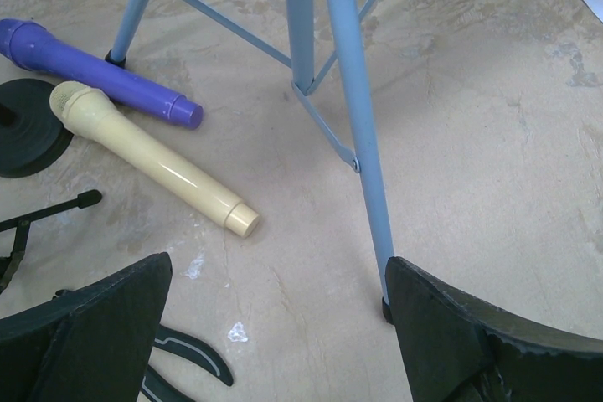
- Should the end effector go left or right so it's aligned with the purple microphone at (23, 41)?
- left
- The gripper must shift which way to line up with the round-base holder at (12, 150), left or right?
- left
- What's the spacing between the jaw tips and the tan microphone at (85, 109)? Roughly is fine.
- 29 cm
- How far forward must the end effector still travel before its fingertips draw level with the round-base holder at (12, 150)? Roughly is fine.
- 20 cm
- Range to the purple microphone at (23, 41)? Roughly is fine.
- 36 cm
